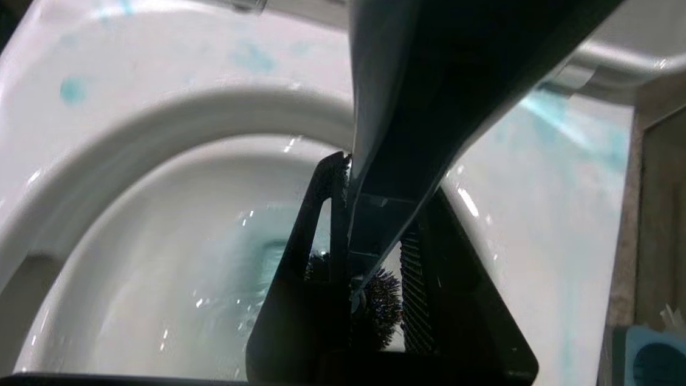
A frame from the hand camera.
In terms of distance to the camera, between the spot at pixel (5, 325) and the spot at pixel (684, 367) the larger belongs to the spot at pixel (684, 367).
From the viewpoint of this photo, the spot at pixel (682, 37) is 22 cm away.
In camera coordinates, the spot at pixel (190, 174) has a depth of 28 cm.
